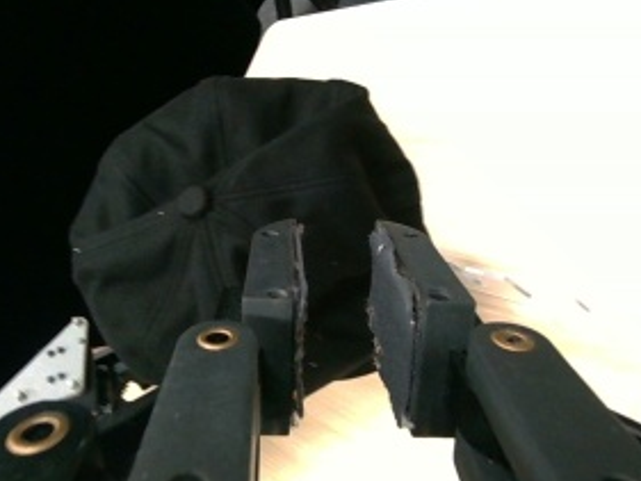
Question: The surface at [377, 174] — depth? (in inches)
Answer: ~12.2in

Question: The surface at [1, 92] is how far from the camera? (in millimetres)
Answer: ~984mm

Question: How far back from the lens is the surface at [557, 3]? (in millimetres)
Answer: ~445mm

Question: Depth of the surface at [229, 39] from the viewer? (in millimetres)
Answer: ~1362mm

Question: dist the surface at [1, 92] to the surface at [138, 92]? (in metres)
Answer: ~0.307m

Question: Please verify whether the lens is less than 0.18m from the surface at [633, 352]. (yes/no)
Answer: no

